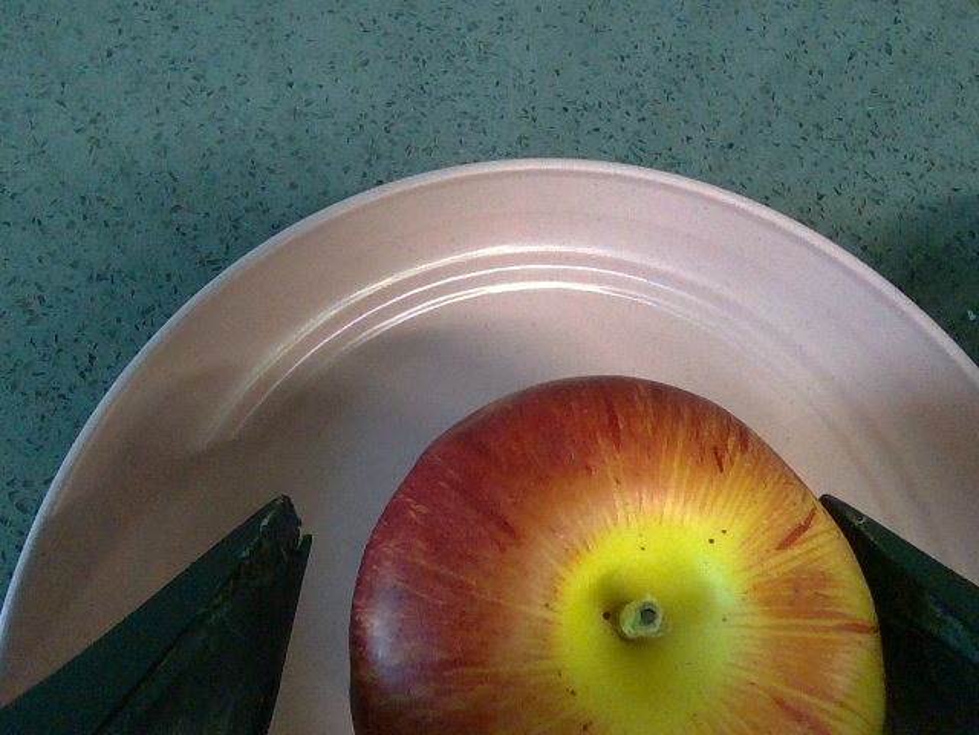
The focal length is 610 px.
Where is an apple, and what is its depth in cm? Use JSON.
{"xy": [612, 567], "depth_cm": 7.3}
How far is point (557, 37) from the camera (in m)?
0.195
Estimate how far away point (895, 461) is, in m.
0.136
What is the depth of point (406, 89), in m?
0.184
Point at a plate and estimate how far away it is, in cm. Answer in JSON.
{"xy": [458, 291], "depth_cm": 14.7}
